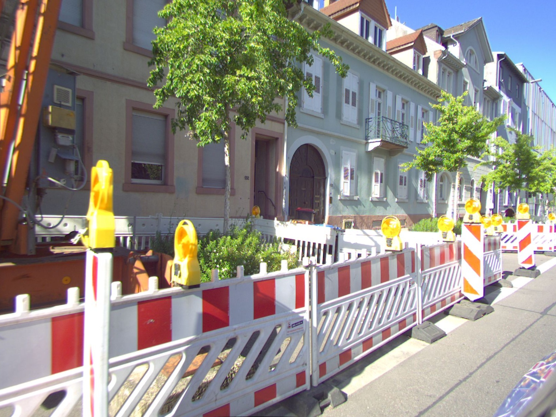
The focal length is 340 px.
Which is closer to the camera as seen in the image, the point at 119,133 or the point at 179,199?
the point at 119,133

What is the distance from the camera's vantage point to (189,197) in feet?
33.7

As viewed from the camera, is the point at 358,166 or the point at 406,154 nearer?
the point at 358,166

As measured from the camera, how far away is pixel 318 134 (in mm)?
14479

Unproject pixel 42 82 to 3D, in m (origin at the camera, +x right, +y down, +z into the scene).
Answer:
(-1.82, -0.94, 2.55)

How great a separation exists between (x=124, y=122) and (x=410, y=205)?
661 inches

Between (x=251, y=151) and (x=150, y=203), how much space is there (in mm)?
4021

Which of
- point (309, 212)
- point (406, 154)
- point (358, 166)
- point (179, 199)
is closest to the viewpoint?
point (179, 199)

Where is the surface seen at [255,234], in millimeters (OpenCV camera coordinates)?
(-438, 481, 6785)

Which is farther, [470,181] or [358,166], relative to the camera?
[470,181]

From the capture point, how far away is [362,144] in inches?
663

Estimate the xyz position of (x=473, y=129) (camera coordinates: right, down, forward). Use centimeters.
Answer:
(850, -333, 1556)

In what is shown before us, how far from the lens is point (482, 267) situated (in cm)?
637

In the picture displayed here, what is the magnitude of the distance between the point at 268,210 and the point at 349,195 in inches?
187

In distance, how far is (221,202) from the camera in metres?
11.1

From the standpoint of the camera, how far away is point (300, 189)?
1414 centimetres

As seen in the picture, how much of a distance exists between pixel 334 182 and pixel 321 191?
728mm

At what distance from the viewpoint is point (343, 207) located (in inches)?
627

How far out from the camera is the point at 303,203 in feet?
47.2

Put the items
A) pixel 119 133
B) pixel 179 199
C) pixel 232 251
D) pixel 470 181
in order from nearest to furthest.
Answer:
pixel 232 251, pixel 119 133, pixel 179 199, pixel 470 181

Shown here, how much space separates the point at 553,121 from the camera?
5320 cm

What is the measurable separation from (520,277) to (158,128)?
9669 mm

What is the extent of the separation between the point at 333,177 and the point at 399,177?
19.9 feet
